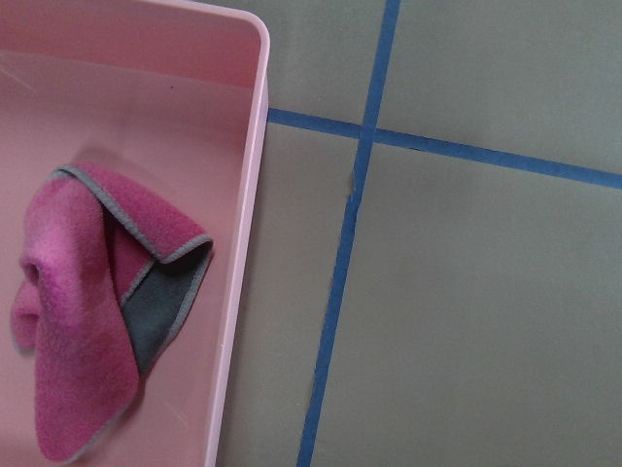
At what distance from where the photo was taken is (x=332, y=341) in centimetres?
32.9

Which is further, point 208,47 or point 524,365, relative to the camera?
point 524,365

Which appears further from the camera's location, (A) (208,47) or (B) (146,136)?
(B) (146,136)

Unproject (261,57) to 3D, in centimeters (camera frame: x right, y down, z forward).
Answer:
(-2.4, -8.4, 21.8)

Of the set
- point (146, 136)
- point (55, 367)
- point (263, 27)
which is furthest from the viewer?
point (146, 136)

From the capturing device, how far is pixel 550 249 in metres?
0.328

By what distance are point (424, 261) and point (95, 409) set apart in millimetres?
241

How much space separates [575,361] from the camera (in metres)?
0.331

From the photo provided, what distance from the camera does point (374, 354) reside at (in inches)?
12.99

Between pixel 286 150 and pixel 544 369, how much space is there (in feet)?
0.816

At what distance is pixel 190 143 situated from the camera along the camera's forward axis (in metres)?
0.320

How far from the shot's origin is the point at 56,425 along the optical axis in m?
0.277

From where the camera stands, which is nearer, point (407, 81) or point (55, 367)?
point (55, 367)

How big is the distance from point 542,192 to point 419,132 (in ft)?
0.327

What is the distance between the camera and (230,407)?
330mm

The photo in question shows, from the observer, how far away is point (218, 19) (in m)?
0.224

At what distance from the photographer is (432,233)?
32.6 cm

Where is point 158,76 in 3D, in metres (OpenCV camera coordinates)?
(-0.108, -0.110, 0.317)

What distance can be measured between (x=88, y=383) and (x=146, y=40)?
0.682 ft

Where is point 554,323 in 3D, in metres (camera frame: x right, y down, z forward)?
(0.178, 0.067, 0.330)

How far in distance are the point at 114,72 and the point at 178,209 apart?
10.6cm

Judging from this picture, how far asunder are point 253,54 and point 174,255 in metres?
0.134

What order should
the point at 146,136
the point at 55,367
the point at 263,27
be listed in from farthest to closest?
1. the point at 146,136
2. the point at 55,367
3. the point at 263,27
